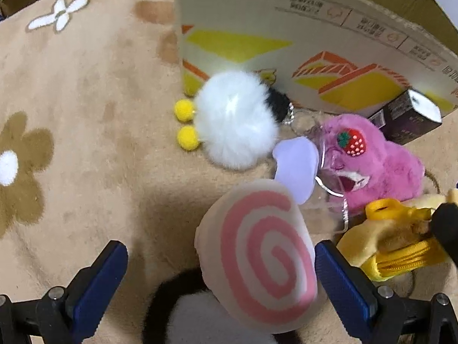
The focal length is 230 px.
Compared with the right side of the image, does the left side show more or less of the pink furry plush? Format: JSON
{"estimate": "less"}

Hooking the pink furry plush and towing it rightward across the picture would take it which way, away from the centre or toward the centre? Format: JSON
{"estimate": "away from the centre"}

